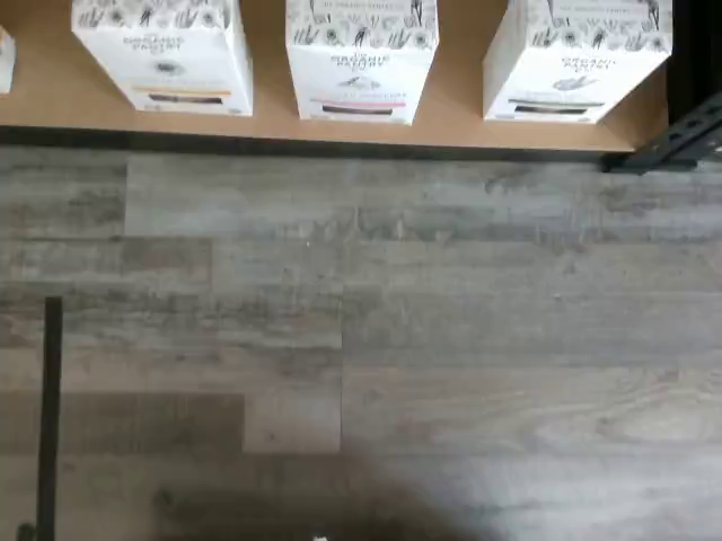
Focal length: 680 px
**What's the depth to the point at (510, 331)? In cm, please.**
77.3 centimetres

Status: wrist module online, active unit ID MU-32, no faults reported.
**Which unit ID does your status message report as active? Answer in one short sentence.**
The active unit ID is MU-32.

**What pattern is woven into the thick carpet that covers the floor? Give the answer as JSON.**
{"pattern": null, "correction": "The floor is not carpeted; it has grey-brown wood-look planks."}

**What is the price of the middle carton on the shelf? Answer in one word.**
Unknown

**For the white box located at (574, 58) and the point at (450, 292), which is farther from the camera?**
The point at (450, 292)

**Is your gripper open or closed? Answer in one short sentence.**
I can't tell, because my gripper isn't clearly visible in this photo.

